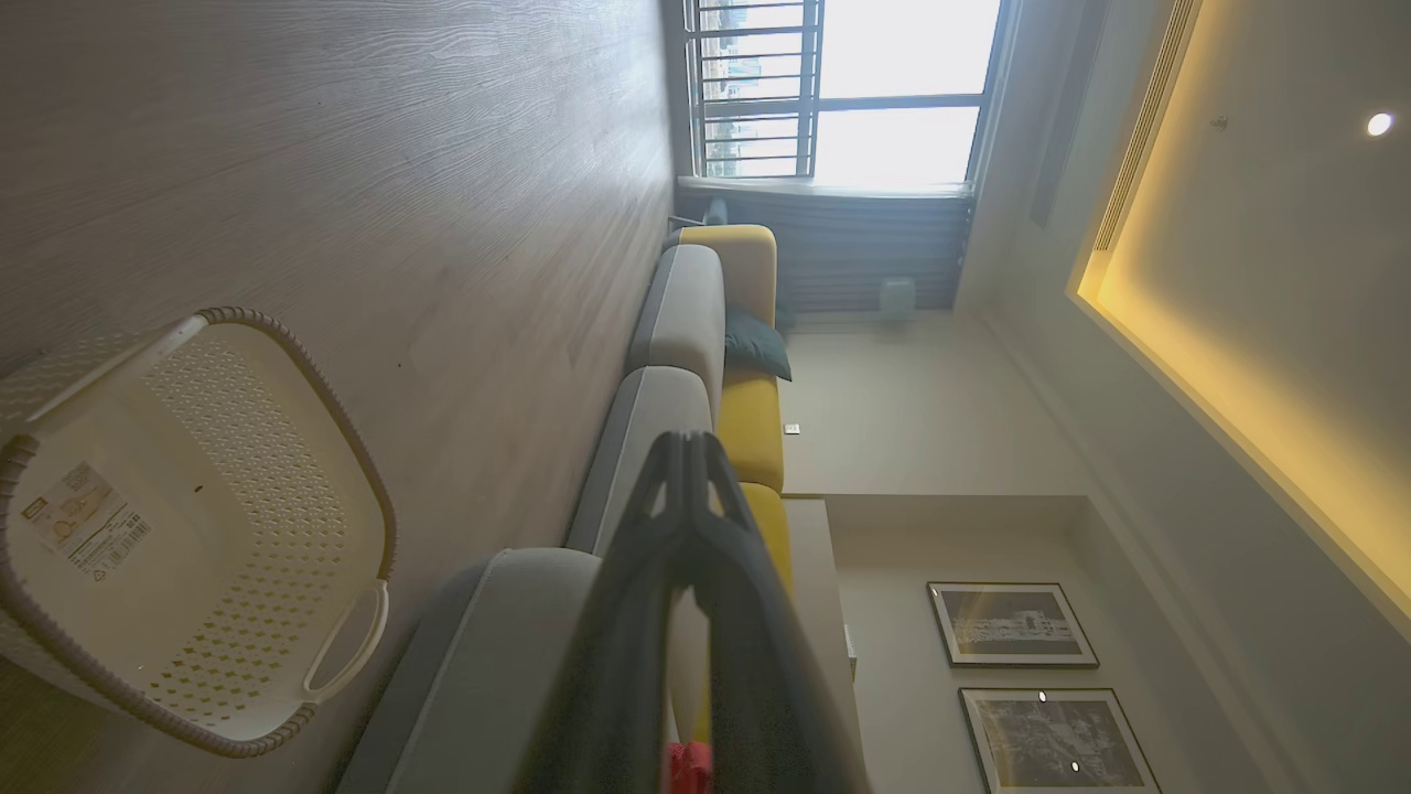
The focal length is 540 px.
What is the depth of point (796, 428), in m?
2.923
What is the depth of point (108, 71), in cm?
39.4
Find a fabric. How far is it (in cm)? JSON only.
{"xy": [746, 428], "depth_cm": 241.5}
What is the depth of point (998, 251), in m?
3.615
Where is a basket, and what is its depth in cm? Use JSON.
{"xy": [198, 530], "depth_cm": 46.3}
